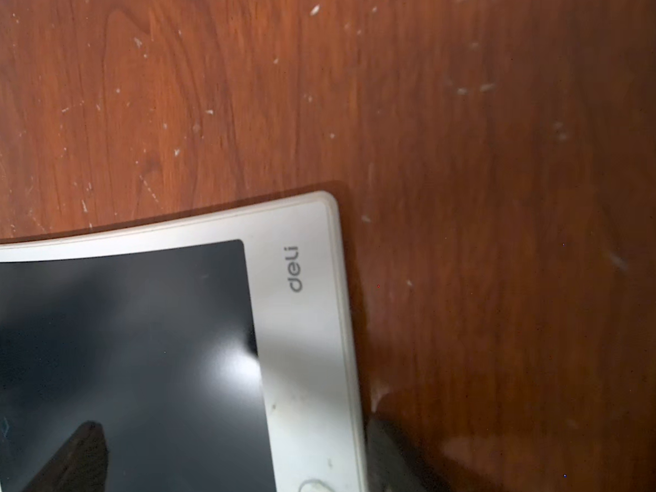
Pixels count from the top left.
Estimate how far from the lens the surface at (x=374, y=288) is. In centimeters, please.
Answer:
9.3cm
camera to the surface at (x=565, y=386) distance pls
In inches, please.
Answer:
3.3in
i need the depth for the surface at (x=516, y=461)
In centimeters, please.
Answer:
9.0cm
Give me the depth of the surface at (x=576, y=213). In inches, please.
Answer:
3.1in
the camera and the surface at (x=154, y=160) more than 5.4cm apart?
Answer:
yes
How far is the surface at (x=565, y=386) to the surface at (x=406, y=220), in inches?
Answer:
1.6in
